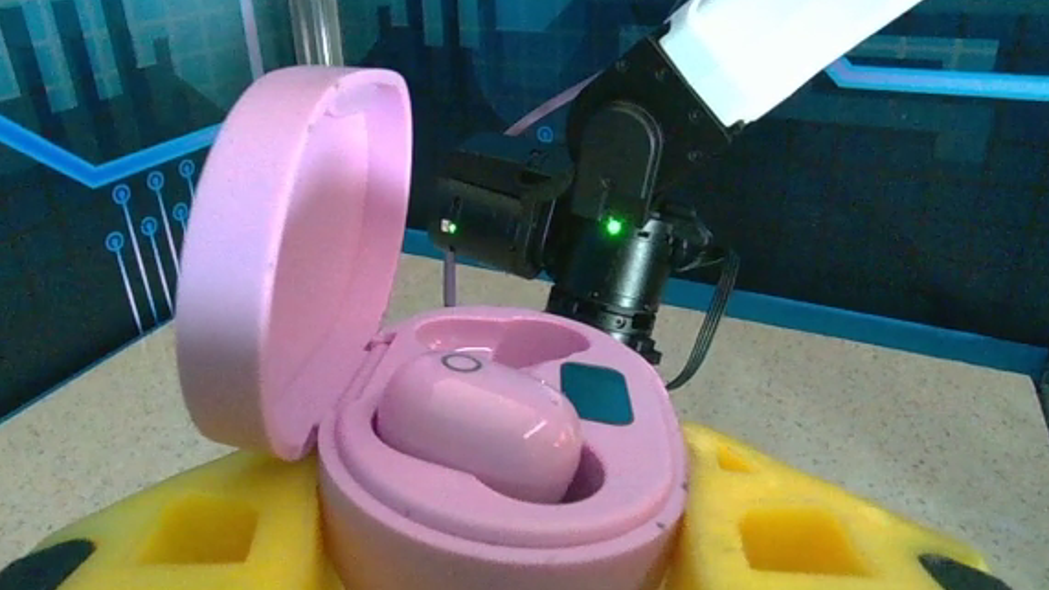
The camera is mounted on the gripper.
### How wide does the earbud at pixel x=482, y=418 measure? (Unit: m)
0.010m.

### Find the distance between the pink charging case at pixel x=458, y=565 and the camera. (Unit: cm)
5.8cm.

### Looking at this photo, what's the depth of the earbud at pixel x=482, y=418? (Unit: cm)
6.5cm.

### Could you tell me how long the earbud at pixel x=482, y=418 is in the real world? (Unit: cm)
2.0cm.

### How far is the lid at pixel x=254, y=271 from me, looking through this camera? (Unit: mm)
55mm.

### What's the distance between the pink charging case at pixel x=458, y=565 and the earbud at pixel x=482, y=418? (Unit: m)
0.012m.

